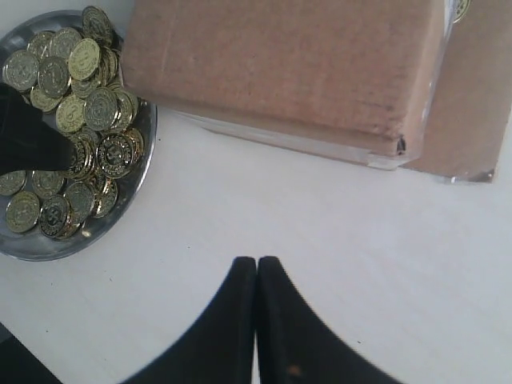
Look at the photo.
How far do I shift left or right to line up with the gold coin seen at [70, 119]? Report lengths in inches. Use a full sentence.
In the left-right direction, the gold coin seen at [70, 119] is displaced from the claw by 5.8 inches to the left.
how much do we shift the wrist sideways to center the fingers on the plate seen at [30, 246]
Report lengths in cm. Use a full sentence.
The side offset from the fingertips to the plate seen at [30, 246] works out to 17.3 centimeters to the left.
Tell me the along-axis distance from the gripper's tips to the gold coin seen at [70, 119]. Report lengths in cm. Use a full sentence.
The gold coin seen at [70, 119] lies ahead of the gripper tips, along the gripper axis, by 21.7 centimeters.
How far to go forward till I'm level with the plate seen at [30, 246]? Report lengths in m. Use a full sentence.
Depth-wise, along the approach, the plate seen at [30, 246] lies in front of the fingers by 0.174 meters.
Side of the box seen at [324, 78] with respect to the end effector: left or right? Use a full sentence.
To reach the box seen at [324, 78], the hand has to go right.
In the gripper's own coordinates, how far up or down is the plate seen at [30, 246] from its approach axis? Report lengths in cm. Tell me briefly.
It's 8.8 centimeters down.
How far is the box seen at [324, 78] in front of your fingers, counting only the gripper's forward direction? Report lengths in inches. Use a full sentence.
Looking down the gripper's axis, the fingertips are behind the box seen at [324, 78] by 2.2 inches.
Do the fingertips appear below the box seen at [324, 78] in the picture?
Yes.
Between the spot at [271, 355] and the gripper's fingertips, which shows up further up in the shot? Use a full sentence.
The gripper's fingertips are further up in the shot.
